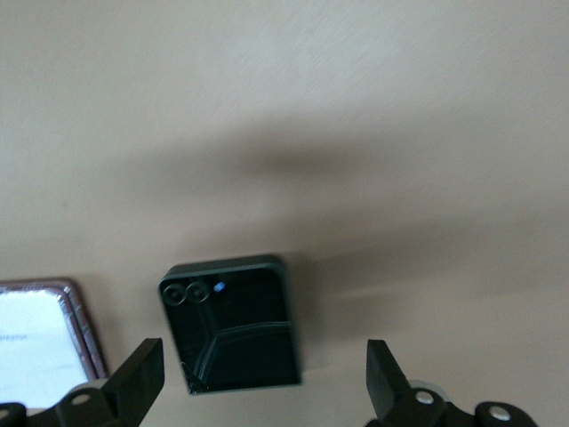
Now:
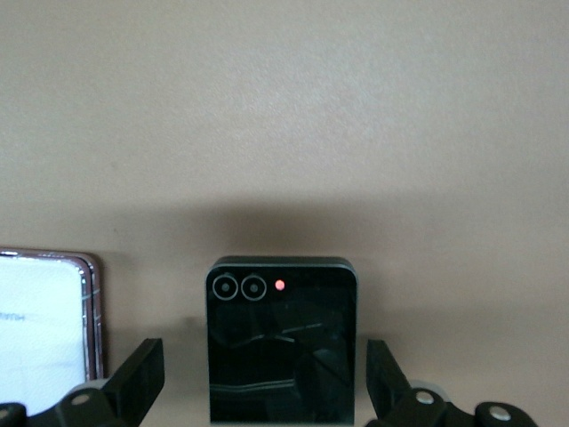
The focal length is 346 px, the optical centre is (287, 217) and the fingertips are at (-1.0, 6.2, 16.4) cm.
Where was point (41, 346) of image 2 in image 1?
[45, 355]
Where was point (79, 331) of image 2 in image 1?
[71, 341]
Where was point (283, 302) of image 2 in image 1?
[224, 300]
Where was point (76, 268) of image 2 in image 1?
[56, 294]
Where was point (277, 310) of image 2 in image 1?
[220, 306]
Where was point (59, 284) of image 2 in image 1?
[45, 308]
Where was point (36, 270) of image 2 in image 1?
[24, 301]
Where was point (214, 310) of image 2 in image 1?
[171, 311]
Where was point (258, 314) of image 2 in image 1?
[205, 311]
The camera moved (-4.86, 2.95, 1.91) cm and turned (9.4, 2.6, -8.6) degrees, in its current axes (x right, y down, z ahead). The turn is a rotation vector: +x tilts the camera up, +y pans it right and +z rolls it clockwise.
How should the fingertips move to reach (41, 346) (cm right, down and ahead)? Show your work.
In image 1: (45, 355)
Lens distortion: small
With the camera's turn undone = (45, 355) rotated by (-9.4, -2.6, 8.6) degrees = (-24, 387)
Shift in x = -24 - 41 = -65 px
Pixels from centre = -24 - 287 = -311 px
Depth = (focal length * move right - pixels from centre * move ahead) / shift = (346 * (-4.86) - (-311) * 1.91) / (-65) = (-1681.56 - (-594.01)) / (-65) = -1087.55 / (-65) = 16.7 cm
Right of the camera ≈ -12.0 cm
Down from the camera ≈ 6.4 cm
From the fingertips = (right, down, depth) - fingertips = (-12.0, 6.4, 16.7) - (-1.0, 6.2, 16.4) = (-11.0, 0.2, 0.3) cm
Between the fingers? no
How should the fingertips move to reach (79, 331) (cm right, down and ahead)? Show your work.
In image 1: (71, 341)
Lens distortion: small
With the camera's turn undone = (71, 341) rotated by (-9.4, -2.6, 8.6) degrees = (10, 375)
Shift in x = 10 - 79 = -69 px
Pixels from centre = 10 - 287 = -277 px
Depth = (focal length * move right - pixels from centre * move ahead) / shift = (346 * (-4.86) - (-277) * 1.91) / (-69) = (-1681.56 - (-529.07)) / (-69) = -1152.49 / (-69) = 16.7 cm
Right of the camera ≈ -10.2 cm
Down from the camera ≈ 5.6 cm
From the fingertips = (right, down, depth) - fingertips = (-10.2, 5.6, 16.7) - (-1.0, 6.2, 16.4) = (-9.2, -0.6, 0.3) cm
Between the fingers? no
